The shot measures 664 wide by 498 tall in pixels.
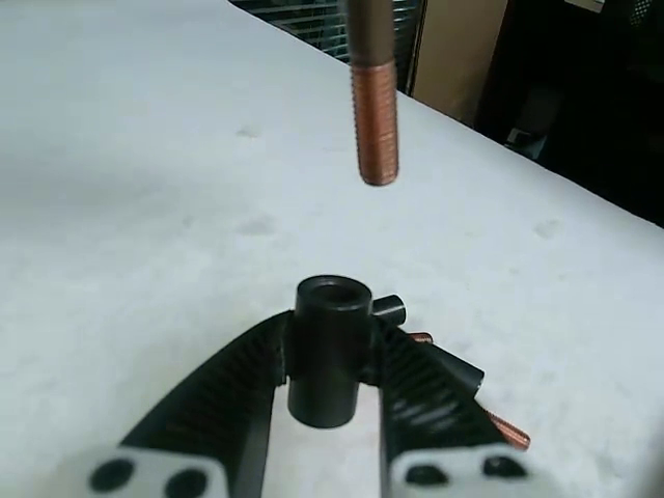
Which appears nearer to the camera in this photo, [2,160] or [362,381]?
[362,381]

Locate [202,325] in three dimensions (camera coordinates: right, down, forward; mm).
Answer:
(-71, 37, 233)

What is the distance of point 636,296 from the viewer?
32.3cm

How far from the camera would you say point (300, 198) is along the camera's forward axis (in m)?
0.33

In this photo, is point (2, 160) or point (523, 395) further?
point (2, 160)

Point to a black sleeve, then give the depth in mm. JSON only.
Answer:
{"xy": [329, 310], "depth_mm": 116}

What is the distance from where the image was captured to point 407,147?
415 mm

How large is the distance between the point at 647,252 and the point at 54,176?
16.73 inches

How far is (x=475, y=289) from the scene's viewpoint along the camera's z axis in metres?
0.29

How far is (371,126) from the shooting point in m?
0.10

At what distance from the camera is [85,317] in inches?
8.76

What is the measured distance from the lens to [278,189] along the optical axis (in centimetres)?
33.0

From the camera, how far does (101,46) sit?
44.4 cm

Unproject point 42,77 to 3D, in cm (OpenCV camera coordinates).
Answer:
(-24.5, -14.0, 37.9)

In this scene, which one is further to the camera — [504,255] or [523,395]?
[504,255]

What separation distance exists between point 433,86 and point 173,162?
40.02 inches

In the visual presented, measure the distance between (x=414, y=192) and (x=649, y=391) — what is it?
0.20 m

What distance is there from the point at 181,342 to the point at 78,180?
14.2cm
